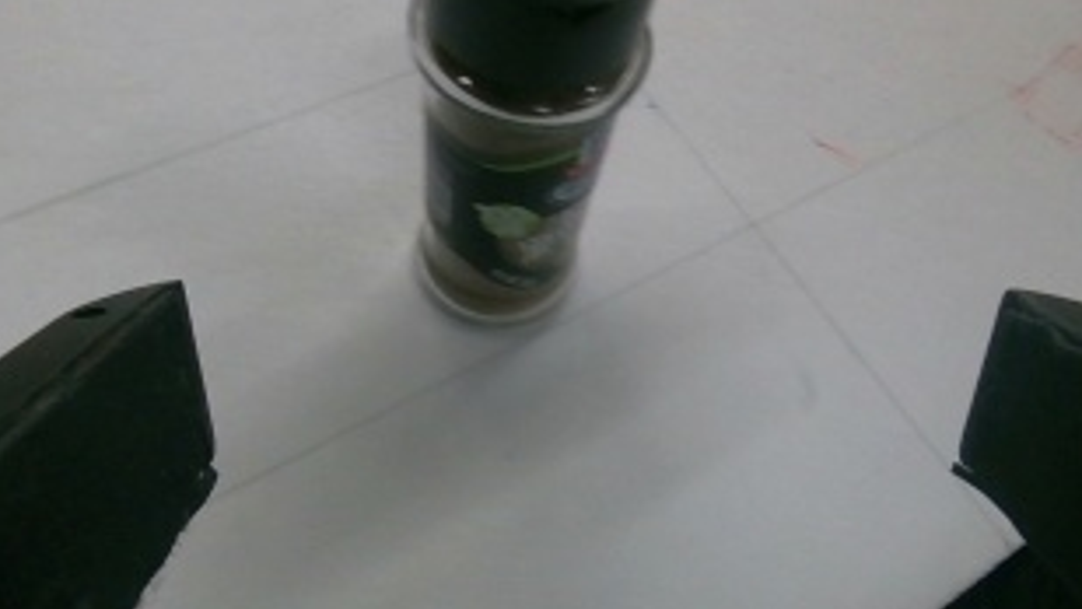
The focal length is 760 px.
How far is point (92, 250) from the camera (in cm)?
18.9
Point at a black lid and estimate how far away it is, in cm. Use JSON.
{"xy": [537, 22], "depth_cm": 10.9}
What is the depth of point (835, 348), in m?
0.204
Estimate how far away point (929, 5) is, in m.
0.265
